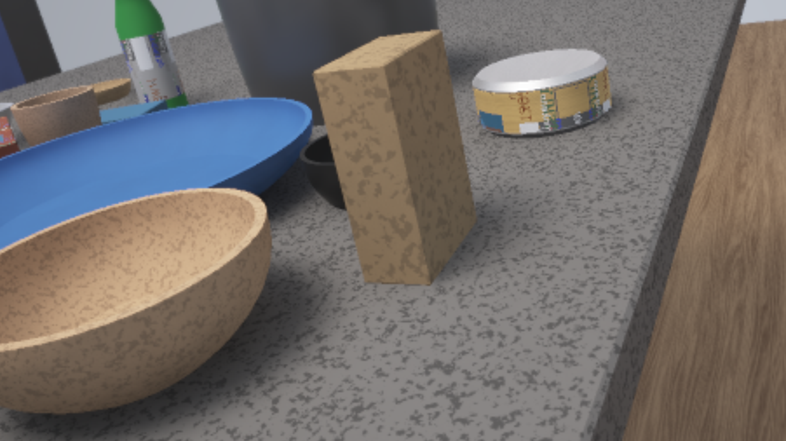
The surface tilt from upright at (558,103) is 0 degrees.
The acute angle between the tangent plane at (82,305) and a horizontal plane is 44 degrees.
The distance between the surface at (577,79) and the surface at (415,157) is 172 mm.
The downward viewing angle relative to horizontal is 23 degrees.
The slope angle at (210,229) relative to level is 70 degrees.
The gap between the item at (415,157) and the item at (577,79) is 108 mm.
